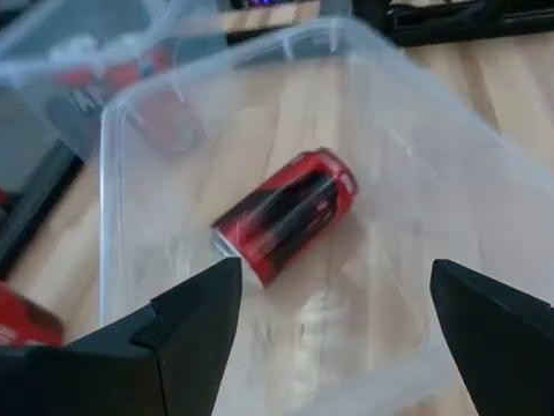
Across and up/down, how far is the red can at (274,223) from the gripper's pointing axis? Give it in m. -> Left: 0.033 m and down: 0.046 m
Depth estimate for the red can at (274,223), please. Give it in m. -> 0.272 m
